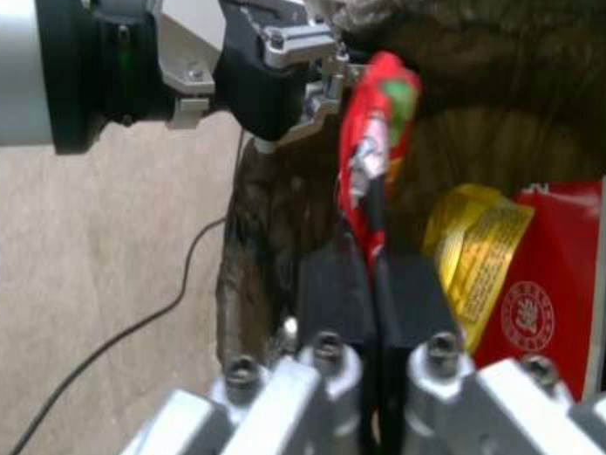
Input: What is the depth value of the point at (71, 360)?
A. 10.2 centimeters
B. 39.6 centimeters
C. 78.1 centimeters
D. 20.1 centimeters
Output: C. 78.1 centimeters
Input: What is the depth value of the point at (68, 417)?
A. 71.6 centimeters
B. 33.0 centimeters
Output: A. 71.6 centimeters
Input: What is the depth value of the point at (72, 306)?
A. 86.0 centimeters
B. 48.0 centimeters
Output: A. 86.0 centimeters
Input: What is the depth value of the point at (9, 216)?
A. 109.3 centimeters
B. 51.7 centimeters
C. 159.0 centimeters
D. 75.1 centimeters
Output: A. 109.3 centimeters
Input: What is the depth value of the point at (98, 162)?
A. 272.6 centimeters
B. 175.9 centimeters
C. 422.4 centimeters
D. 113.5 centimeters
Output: D. 113.5 centimeters
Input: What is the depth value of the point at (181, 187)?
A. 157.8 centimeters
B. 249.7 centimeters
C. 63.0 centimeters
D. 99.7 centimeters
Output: D. 99.7 centimeters
